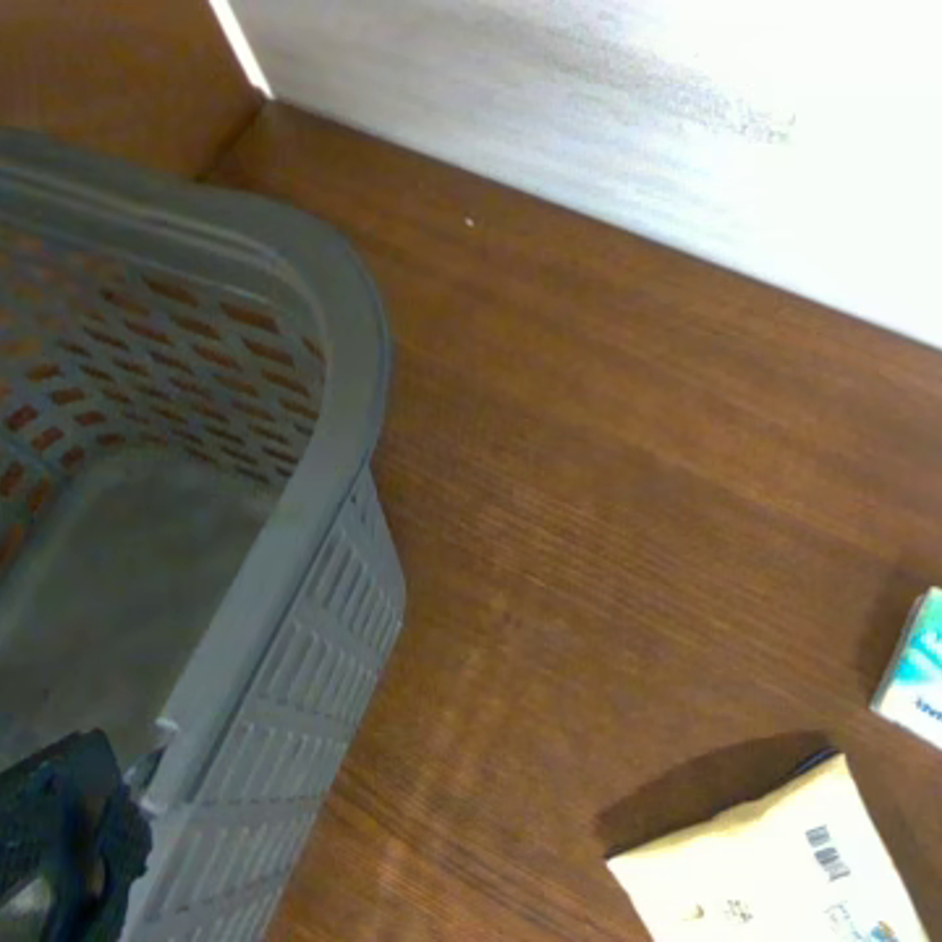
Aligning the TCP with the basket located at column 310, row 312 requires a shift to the left.
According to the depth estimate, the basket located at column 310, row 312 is 25.8 cm from the camera.
